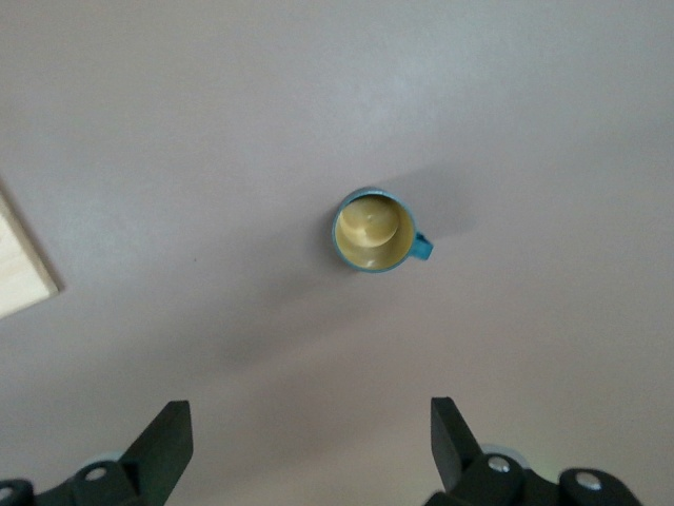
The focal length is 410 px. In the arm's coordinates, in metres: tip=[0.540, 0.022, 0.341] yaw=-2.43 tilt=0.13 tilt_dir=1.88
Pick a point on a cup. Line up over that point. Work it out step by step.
Cup: pixel (375, 234)
Spot straight below the gripper: (342, 238)
Error right in the image ≈ 0.040 m
Error up in the image ≈ 0.002 m
Image right, in the arm's axes = (cos(yaw), sin(yaw)) = (cos(-2.43), sin(-2.43)) = (-0.757, -0.653)
Image up, in the arm's axes = (-sin(yaw), cos(yaw)) = (0.653, -0.757)
Move = error right × image right + error up × image up = 0.040 × (-0.757, -0.653) + 0.002 × (0.653, -0.757) = (-0.029, -0.028) m
Goal = tip + move = (0.540, 0.022) + (-0.029, -0.028) = (0.511, -0.006) m
Length of the move = √((-0.029)² + (-0.028)²) = 0.040 m
Lined up before the move (within 0.02 m)? 0.040 ≥ 0.02, so no
